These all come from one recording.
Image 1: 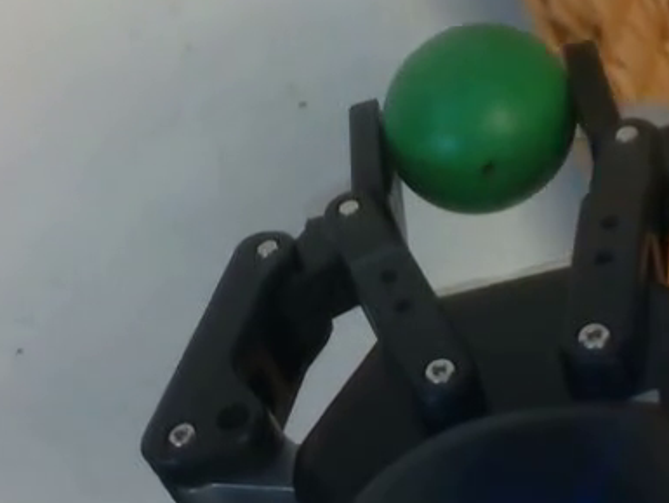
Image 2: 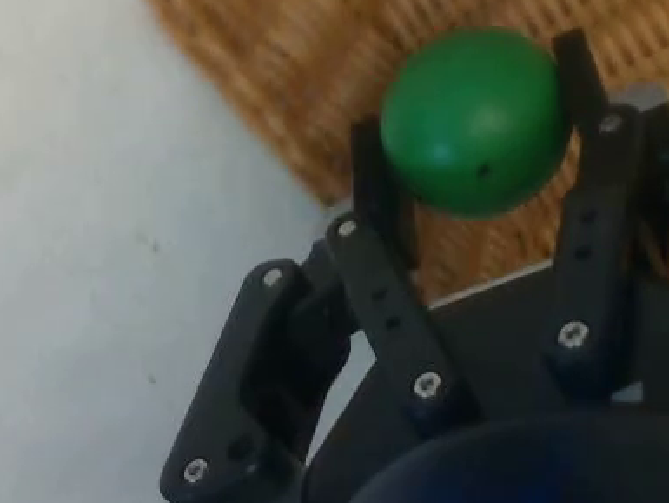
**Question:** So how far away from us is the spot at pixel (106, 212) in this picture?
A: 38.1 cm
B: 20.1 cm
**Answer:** A

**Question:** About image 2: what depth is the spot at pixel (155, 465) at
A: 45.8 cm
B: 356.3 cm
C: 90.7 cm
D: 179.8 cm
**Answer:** A

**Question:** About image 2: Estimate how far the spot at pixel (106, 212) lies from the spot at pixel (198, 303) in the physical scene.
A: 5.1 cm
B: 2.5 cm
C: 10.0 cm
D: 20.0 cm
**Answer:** A

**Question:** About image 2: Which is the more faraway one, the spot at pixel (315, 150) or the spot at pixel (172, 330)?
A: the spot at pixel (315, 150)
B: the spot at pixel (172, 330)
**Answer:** B

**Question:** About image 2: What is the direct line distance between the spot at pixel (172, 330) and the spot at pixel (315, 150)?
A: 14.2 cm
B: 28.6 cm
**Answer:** A

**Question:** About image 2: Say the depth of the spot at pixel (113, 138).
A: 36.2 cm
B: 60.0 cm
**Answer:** A

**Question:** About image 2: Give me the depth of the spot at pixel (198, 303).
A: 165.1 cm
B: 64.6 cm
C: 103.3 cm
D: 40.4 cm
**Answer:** D

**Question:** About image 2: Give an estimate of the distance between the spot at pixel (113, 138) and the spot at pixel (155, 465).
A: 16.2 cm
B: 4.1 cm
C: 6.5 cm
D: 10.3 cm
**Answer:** A

